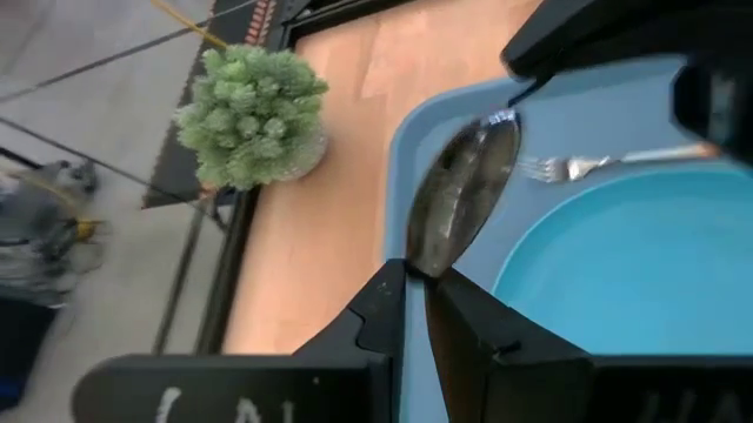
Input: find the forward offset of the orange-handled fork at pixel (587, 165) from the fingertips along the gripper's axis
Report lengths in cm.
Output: 21.3 centimeters
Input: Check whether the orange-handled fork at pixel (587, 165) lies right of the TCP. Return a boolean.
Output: True
